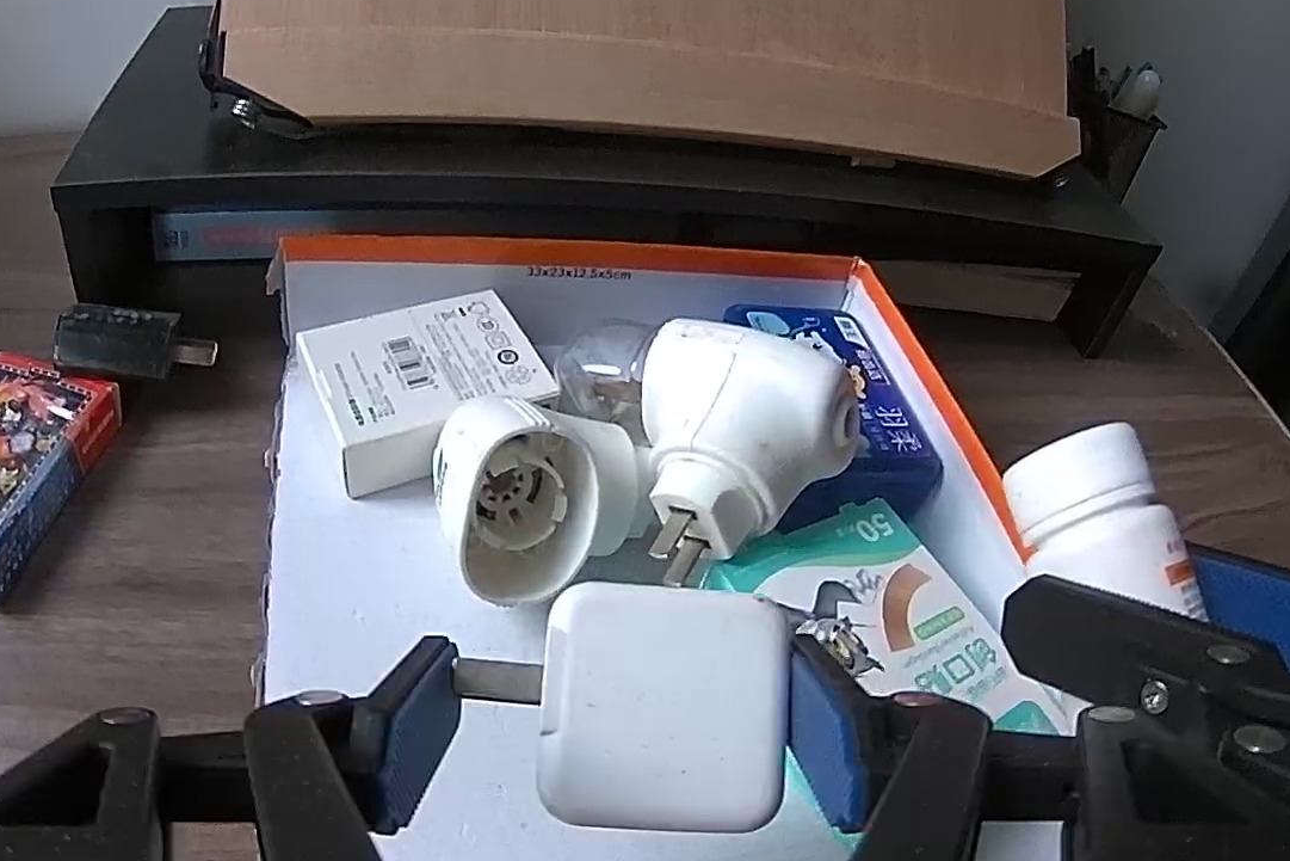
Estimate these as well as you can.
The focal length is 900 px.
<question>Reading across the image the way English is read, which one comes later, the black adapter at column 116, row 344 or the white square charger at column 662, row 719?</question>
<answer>the white square charger</answer>
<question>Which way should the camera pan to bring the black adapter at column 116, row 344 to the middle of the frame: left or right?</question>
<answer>left</answer>
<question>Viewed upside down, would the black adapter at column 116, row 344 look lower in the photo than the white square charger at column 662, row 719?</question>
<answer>yes</answer>
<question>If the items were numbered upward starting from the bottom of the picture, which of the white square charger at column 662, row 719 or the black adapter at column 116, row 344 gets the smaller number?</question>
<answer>the white square charger</answer>
